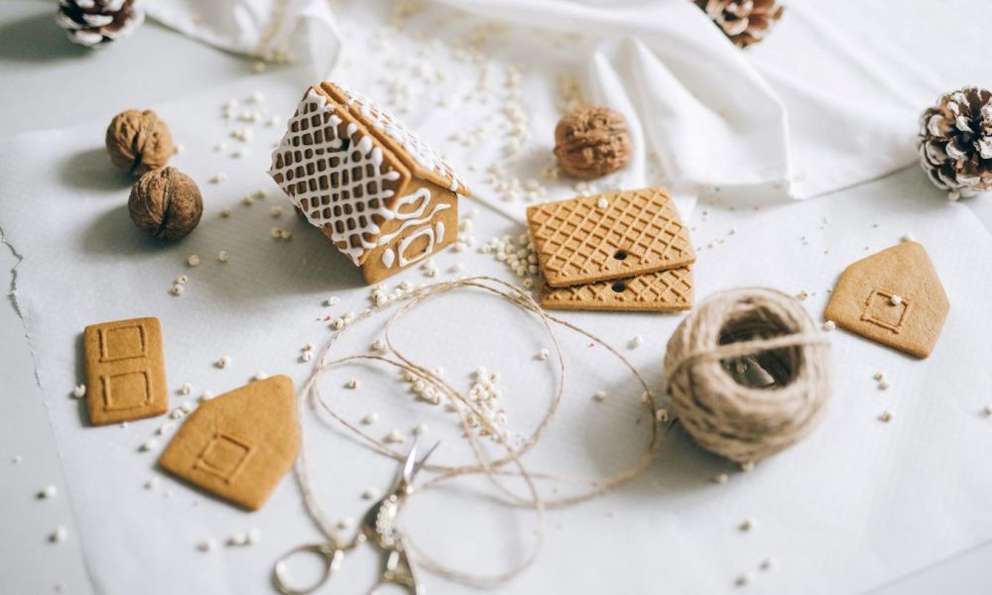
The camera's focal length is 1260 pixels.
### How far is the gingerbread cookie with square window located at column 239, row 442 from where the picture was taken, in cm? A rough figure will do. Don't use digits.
Fifty-nine centimetres.

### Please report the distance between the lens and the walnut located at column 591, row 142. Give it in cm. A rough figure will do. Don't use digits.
Sixty-eight centimetres.

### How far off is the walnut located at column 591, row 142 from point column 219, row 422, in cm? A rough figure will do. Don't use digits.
Twenty-five centimetres.

